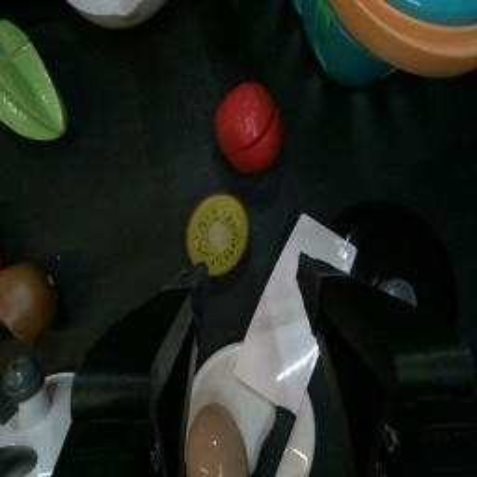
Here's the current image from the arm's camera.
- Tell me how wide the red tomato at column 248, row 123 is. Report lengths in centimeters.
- 6 cm.
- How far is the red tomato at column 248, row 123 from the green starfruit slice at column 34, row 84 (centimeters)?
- 19 cm.
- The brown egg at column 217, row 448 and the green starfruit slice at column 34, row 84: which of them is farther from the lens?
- The green starfruit slice.
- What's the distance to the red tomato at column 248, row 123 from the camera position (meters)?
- 0.24 m.
